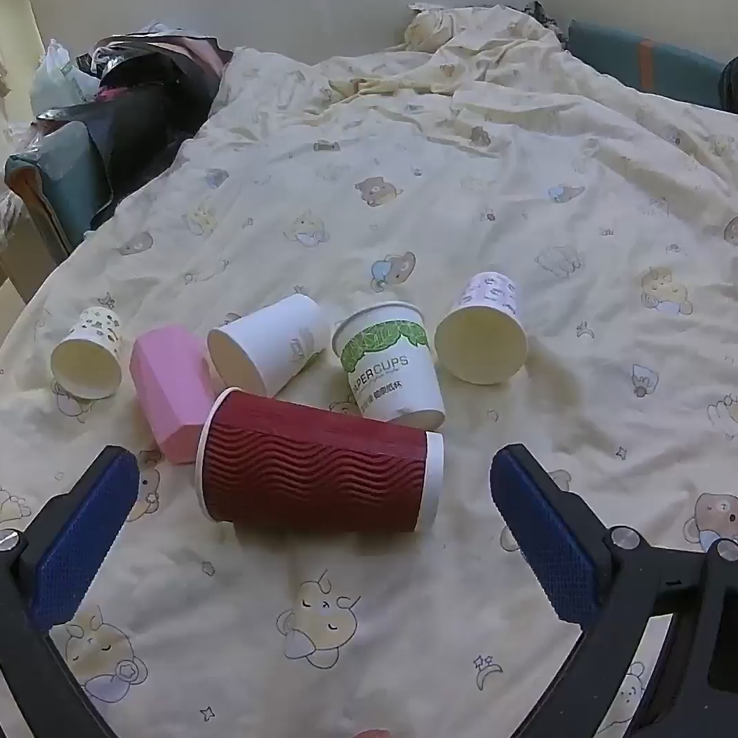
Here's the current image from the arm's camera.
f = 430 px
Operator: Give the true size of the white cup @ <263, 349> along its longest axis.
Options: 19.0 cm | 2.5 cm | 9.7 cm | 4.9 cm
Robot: 9.7 cm
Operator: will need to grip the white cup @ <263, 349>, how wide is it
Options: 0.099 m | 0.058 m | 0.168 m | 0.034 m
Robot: 0.058 m
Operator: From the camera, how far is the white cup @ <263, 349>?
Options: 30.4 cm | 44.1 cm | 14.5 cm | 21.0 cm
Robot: 30.4 cm
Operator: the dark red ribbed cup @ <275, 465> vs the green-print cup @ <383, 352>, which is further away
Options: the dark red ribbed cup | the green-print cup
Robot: the green-print cup
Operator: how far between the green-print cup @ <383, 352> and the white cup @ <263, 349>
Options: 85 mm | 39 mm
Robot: 85 mm
